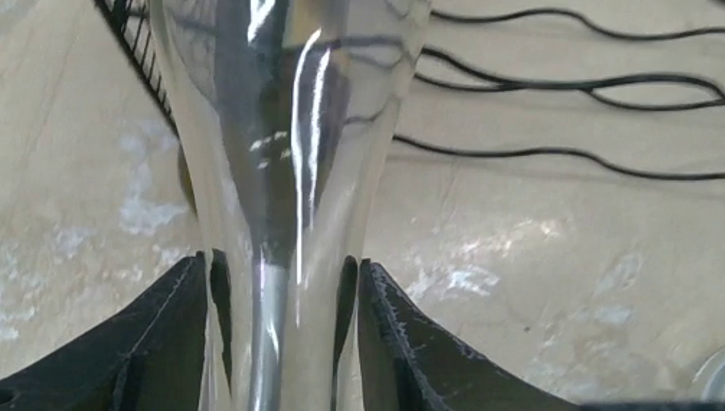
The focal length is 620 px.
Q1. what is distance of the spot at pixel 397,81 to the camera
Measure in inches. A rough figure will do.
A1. 6 in

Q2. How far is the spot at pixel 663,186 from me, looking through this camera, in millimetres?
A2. 331 mm

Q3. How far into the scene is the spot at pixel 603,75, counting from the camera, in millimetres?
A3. 339 mm

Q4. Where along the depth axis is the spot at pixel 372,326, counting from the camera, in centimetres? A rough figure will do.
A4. 11 cm

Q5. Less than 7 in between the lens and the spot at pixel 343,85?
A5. yep

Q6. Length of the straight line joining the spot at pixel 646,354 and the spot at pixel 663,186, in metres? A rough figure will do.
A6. 0.09 m

